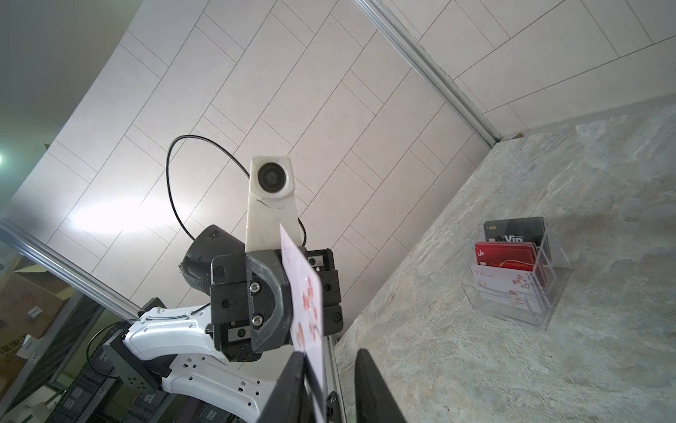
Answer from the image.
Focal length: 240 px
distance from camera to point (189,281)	10.7 inches
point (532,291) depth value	12.0 inches
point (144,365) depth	14.6 inches
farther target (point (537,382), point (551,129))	point (551,129)
